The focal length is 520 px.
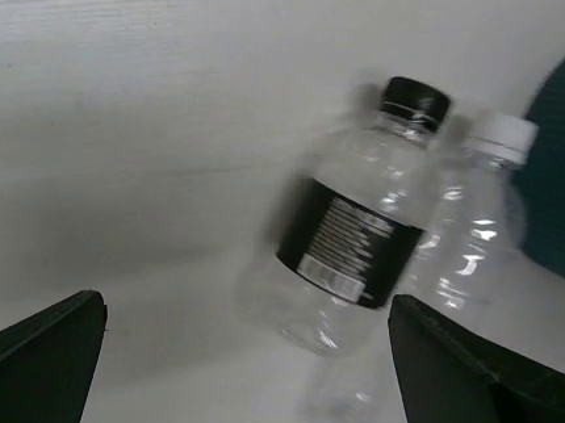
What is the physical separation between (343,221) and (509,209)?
16.1 cm

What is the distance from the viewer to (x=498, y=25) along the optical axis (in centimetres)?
29.3

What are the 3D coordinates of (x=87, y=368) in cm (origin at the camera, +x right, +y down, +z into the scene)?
(-5.3, 4.3, 13.5)

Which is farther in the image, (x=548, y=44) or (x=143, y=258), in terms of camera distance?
(x=548, y=44)

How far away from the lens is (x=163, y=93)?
23.1 cm

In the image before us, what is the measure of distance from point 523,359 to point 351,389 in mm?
257

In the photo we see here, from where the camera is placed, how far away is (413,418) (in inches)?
4.88

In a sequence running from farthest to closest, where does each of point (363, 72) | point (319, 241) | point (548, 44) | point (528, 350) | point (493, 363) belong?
point (528, 350)
point (548, 44)
point (363, 72)
point (319, 241)
point (493, 363)

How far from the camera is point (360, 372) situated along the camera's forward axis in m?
0.334

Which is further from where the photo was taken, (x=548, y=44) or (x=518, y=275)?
(x=518, y=275)

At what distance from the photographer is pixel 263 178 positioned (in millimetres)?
263

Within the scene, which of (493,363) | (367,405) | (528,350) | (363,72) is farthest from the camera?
(528,350)

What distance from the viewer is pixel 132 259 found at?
24.8cm

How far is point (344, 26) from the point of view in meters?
0.257

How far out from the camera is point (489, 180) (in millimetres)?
328

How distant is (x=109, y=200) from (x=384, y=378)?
219 millimetres

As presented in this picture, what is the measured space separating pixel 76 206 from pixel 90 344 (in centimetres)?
10.8

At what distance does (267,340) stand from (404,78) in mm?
159

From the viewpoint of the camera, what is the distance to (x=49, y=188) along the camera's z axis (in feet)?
0.730

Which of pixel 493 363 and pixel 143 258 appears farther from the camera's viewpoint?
pixel 143 258

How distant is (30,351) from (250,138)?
16.9cm

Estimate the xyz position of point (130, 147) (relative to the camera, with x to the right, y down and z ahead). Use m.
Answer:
(-0.068, -0.029, 0.232)

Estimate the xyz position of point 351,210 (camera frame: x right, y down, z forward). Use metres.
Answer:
(0.031, 0.000, 0.232)
